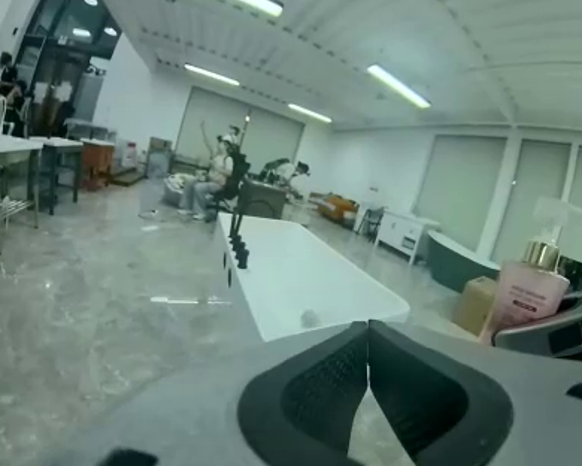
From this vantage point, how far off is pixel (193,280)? 1.95 metres
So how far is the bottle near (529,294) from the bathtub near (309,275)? 1.67 metres
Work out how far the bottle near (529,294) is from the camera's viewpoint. 0.12 metres
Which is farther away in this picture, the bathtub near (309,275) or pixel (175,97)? Pixel (175,97)
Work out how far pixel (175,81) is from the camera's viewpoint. 5.42 metres
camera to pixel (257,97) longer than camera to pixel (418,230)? Yes
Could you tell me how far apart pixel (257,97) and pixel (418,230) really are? 5.59 metres
